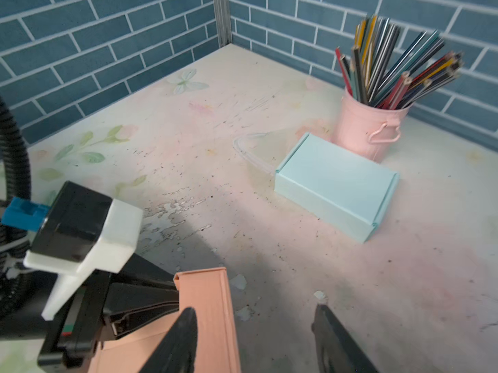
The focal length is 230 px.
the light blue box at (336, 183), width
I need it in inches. 6.1 inches.
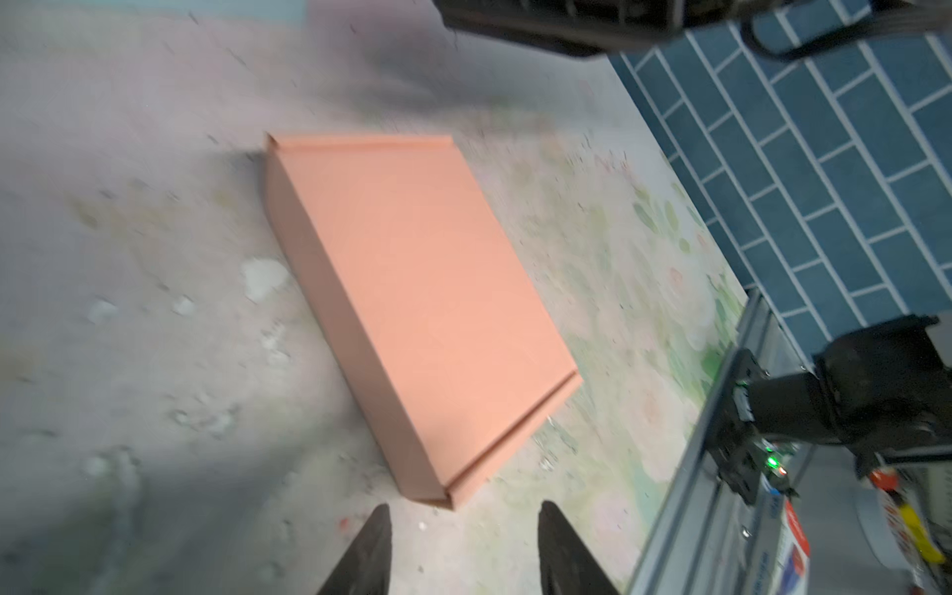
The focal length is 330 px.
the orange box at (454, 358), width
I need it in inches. 4.2 inches.
